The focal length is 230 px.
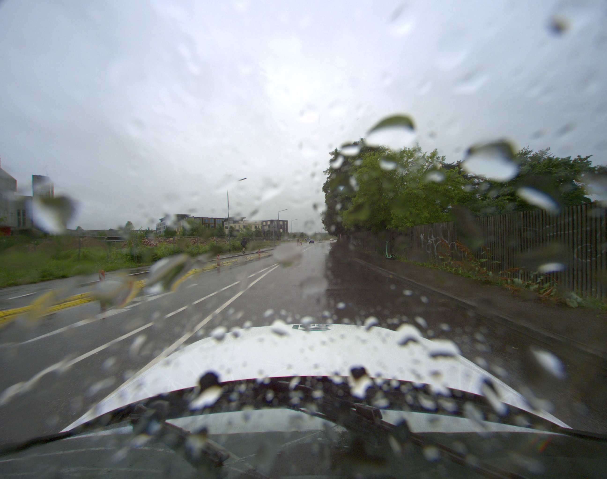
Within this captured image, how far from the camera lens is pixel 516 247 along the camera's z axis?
643cm

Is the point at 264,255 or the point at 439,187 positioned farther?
the point at 264,255

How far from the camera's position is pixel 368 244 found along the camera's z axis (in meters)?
22.4

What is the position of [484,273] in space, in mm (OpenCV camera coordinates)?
(5235, 1050, 6722)

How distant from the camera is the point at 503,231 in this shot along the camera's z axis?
6.87 meters

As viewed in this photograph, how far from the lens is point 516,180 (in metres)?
47.4

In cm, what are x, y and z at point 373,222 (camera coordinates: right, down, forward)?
(462, -111, 1604)

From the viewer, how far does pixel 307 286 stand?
715 centimetres

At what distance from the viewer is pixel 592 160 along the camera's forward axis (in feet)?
136

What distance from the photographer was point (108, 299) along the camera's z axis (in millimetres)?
6600

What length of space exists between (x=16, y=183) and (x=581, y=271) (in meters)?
126

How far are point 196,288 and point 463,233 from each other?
1307cm

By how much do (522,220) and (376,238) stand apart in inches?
532

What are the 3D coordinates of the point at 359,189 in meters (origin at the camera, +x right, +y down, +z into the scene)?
(3.64, -3.42, 16.01)

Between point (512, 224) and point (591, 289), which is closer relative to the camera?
point (591, 289)

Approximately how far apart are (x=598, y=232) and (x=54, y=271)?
18.3 m

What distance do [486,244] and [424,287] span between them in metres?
2.81

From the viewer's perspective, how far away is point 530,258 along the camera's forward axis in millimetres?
6041

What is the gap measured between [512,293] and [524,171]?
197 feet

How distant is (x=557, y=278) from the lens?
212 inches

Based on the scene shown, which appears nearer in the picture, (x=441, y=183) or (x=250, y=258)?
(x=441, y=183)

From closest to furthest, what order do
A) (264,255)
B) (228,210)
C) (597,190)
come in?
1. (264,255)
2. (228,210)
3. (597,190)

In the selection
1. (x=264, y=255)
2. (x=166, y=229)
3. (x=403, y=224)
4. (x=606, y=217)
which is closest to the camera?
(x=606, y=217)
